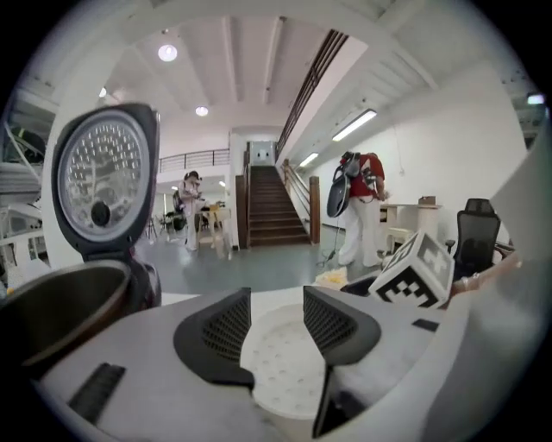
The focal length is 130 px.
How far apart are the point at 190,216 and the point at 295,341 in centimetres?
250.0

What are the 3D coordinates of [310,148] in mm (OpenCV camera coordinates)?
(1040, -2252, 3610)

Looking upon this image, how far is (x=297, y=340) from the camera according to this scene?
0.684ft

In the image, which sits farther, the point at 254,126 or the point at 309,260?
the point at 254,126

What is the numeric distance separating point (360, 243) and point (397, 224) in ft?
2.893

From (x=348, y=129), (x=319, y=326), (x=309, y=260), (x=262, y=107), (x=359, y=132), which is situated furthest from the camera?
(x=262, y=107)

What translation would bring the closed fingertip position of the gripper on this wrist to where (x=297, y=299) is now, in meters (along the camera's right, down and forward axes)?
(0.057, 0.182, 0.241)

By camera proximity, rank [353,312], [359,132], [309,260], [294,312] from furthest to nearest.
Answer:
[359,132] → [309,260] → [294,312] → [353,312]

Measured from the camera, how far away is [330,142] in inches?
128.07

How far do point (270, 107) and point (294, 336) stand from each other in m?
7.657

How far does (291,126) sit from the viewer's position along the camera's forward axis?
338.4cm

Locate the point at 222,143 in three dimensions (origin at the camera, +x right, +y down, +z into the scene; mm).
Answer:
(-2499, -3654, 5328)

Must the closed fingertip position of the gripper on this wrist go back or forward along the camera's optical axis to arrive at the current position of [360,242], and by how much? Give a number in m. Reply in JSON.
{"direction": "forward", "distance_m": 1.315}

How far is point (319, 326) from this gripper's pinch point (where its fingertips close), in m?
0.047

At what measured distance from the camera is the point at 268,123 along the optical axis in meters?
5.457

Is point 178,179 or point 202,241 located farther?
point 178,179

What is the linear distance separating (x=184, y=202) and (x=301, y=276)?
225.8 centimetres

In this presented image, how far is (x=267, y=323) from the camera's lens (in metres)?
0.253

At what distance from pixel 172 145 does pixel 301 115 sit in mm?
6170

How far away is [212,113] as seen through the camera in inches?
186.36

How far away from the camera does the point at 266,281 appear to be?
4.517 feet

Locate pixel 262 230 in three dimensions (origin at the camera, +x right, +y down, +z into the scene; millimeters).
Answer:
(-278, 180, 2643)

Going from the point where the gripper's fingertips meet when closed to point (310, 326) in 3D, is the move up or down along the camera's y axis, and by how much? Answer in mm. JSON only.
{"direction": "down", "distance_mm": 37}

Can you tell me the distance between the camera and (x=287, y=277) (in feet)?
4.686

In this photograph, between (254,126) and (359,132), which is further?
(254,126)

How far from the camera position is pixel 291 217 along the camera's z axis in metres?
3.030

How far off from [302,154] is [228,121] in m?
4.151
